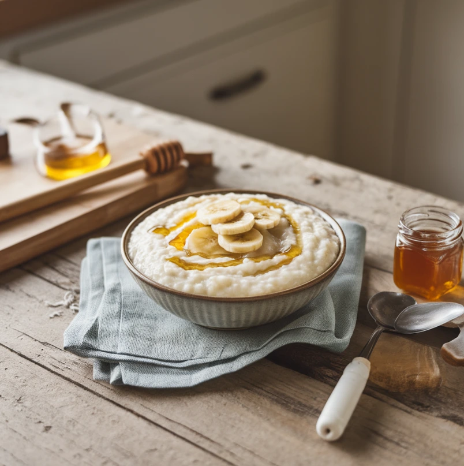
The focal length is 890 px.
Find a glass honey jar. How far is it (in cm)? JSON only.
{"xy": [71, 143], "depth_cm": 87.8}
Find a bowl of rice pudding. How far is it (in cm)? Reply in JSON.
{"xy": [232, 256], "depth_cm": 62.4}
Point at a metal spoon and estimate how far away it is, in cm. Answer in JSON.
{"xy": [359, 366], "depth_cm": 57.6}
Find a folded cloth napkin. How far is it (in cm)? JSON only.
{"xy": [184, 342], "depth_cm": 62.6}
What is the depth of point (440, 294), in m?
0.667
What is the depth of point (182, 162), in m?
0.884
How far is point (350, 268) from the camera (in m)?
0.698
